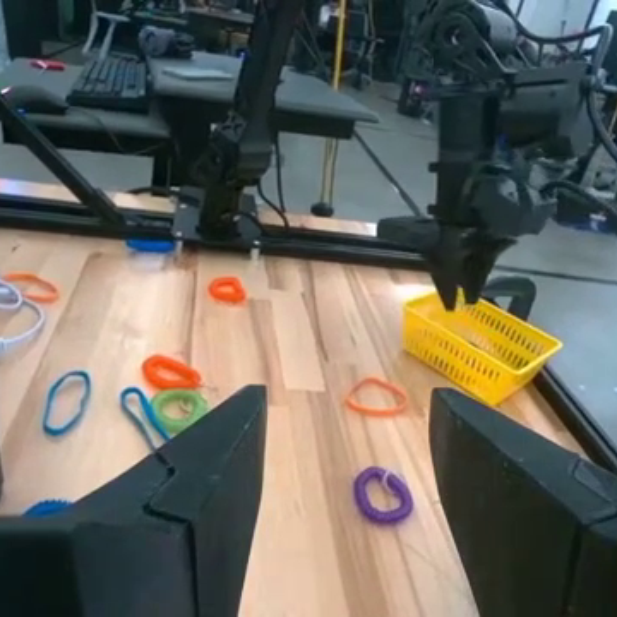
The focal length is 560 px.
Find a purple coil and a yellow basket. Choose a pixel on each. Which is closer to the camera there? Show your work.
Purple coil: pixel (384, 516), depth ≈ 42.5 cm
Yellow basket: pixel (499, 340), depth ≈ 65.8 cm
Depths: 42.5 < 65.8
Closer to the camera: purple coil
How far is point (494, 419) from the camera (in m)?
0.088
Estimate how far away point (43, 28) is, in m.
5.424
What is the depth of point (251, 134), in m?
0.710
